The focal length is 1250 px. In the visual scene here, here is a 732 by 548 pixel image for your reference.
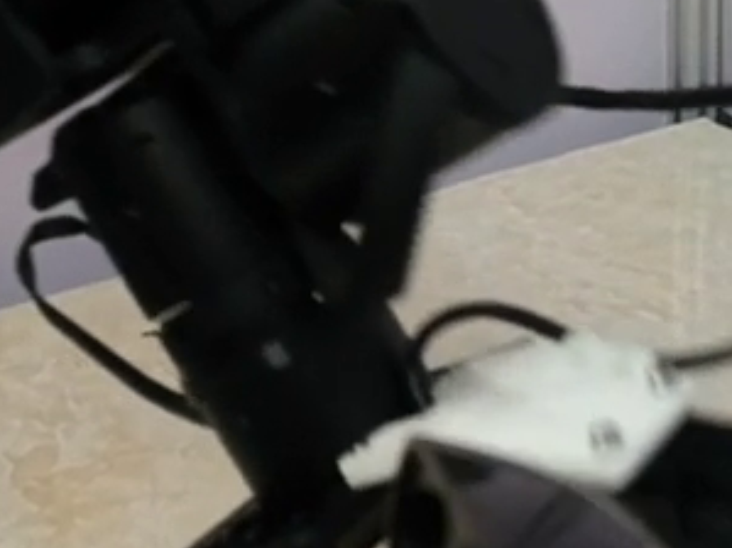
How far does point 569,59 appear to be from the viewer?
0.961 metres

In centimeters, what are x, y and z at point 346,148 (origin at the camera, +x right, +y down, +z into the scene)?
(-0.4, -2.7, 26.9)

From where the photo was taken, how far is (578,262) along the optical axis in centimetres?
76.4

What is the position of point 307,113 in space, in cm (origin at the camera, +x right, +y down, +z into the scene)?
(-1.3, -3.5, 26.9)

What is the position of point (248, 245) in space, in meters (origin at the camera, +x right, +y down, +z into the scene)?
(-0.028, -0.007, 0.297)

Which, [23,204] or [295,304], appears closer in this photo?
[295,304]

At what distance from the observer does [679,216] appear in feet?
2.670

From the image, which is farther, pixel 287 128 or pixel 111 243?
pixel 111 243

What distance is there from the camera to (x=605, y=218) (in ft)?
2.690

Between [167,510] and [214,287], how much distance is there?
303 mm

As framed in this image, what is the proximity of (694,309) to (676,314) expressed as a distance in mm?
11

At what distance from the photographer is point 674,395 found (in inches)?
10.47

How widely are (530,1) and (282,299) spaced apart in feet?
0.298

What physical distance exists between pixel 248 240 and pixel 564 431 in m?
0.089

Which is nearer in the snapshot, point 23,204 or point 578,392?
point 578,392

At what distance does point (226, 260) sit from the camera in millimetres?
295

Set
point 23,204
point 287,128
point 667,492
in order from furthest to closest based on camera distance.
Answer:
1. point 23,204
2. point 287,128
3. point 667,492

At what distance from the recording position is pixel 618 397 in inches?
10.53

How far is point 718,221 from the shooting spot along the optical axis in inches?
31.51

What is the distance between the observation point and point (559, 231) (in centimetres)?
80.9

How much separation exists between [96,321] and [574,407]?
527mm

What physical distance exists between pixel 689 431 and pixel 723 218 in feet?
1.883

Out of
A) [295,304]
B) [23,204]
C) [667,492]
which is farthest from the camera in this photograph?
[23,204]
